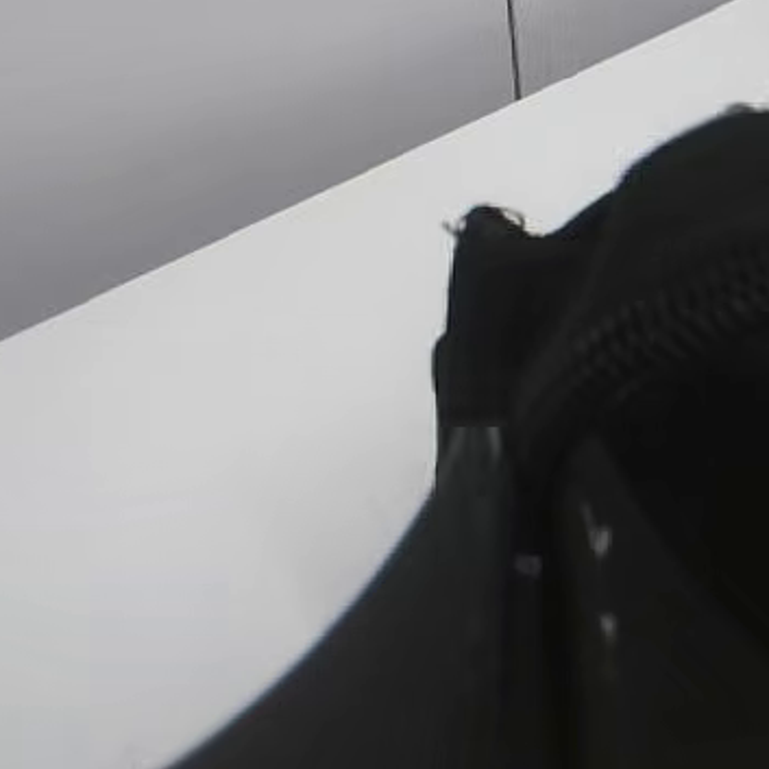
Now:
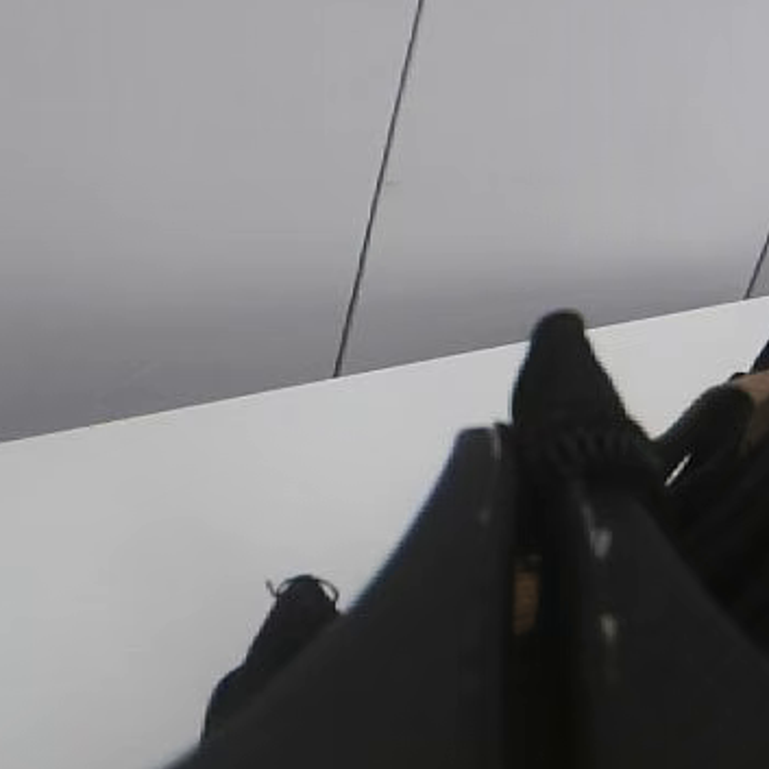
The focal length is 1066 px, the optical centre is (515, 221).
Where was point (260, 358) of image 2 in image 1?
[441, 108]
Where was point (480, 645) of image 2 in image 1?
on the gripper
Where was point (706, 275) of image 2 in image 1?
out of view
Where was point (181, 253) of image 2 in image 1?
[330, 23]
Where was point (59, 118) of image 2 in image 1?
out of view
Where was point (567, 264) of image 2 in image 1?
out of view
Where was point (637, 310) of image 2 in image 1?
out of view
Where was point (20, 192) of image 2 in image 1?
[156, 2]
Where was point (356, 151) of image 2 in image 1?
out of view
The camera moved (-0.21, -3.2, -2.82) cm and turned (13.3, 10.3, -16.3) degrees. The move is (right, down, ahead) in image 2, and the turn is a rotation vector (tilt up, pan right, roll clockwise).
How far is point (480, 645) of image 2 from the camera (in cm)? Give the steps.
In image 1: it moves with the camera, so can't triangulate
Depth ≈ 7.6 cm
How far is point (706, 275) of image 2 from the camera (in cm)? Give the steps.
In image 1: out of view, so can't triangulate
Depth ≈ 95.7 cm
